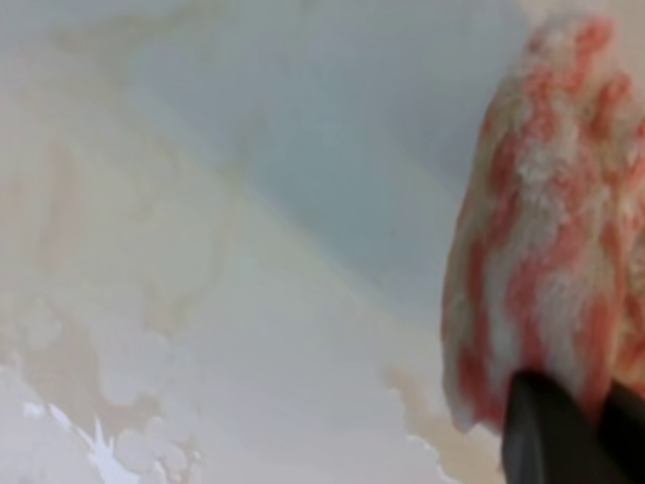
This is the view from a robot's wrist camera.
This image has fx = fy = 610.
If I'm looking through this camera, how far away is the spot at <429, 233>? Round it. Approximately 19 centimetres
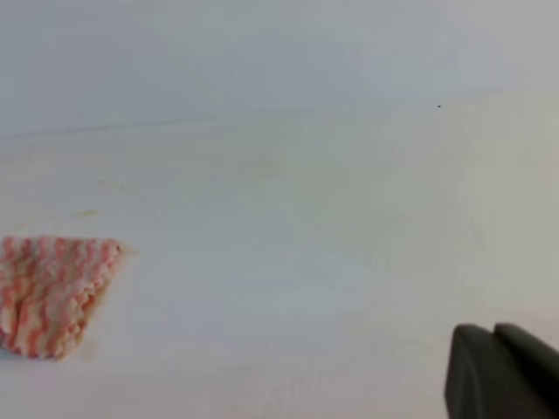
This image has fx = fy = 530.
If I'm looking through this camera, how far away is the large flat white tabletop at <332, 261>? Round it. Approximately 37 centimetres
